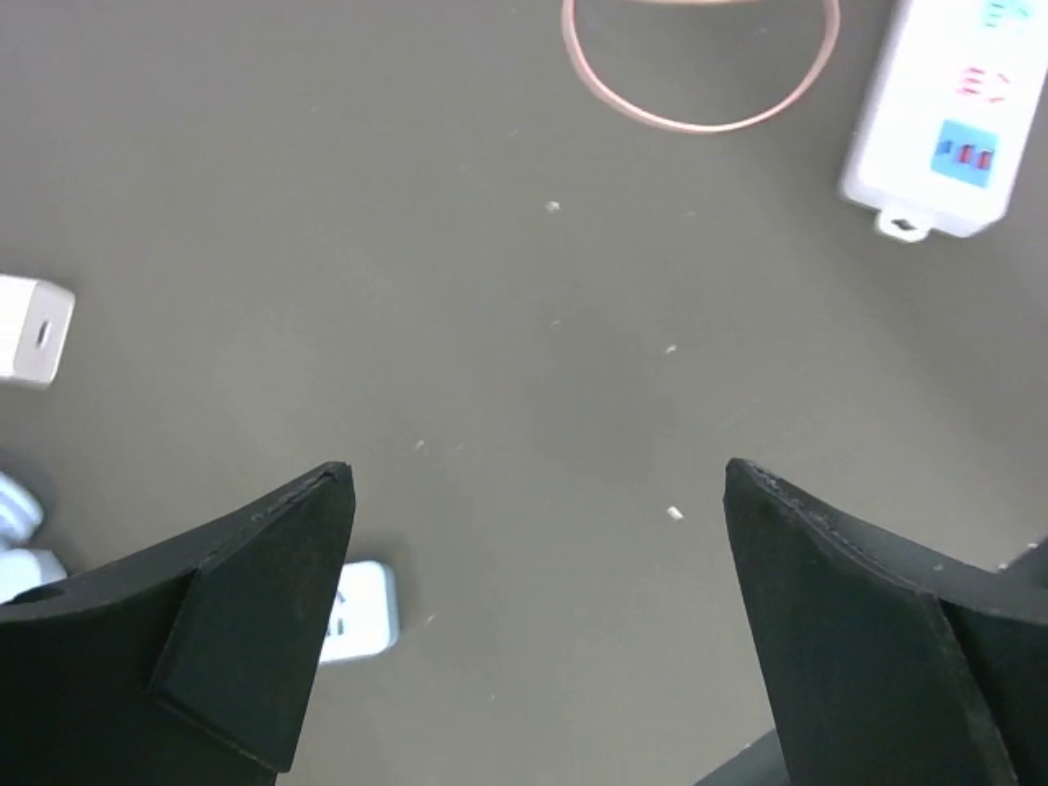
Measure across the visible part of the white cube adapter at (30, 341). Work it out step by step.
Actual size ≈ 5.7 cm
Endpoints: (25, 384), (38, 280)
Apparent size = √((38 − 25)² + (384 − 280)²) = 105 px
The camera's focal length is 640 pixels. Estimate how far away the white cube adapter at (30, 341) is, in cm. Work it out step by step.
Distance = focal length × actual size / apparent size = 640 × 5.7 / 105 = 34.7 cm
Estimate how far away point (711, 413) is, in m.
0.350
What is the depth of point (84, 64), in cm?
39.0
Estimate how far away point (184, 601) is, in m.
0.080
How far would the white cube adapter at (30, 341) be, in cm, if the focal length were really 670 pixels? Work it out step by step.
Distance = focal length × actual size / apparent size = 670 × 5.7 / 105 = 36.4 cm
